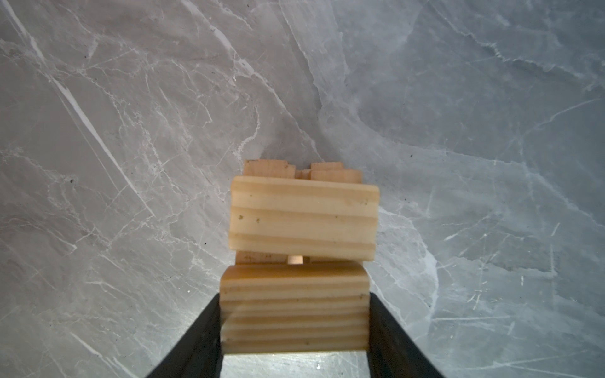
the grooved wood block at pixel (290, 217) longest dimension = 5.9 cm
camera depth of the grooved wood block at pixel (290, 217) = 8.6 cm
object width the grooved wood block at pixel (290, 217) = 2.8 cm
